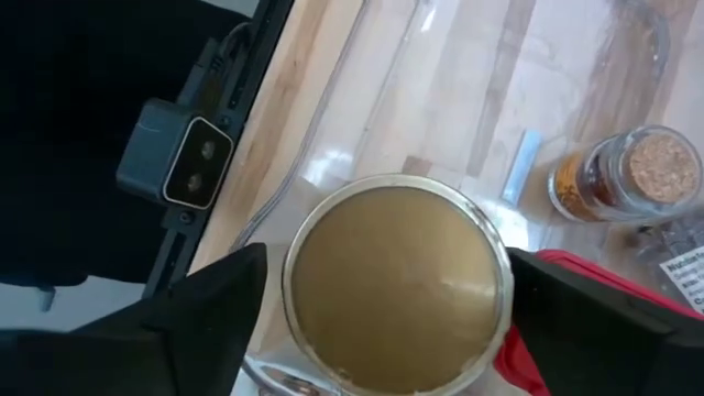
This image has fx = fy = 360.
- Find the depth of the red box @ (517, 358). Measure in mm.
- Depth: 114 mm.
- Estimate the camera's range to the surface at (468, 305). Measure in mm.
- Around 86 mm.
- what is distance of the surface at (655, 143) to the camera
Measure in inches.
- Estimated at 5.8 in.
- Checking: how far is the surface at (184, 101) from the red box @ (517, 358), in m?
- ~0.177 m
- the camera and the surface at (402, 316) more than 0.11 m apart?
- No.
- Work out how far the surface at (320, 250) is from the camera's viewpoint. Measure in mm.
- It's about 91 mm away.
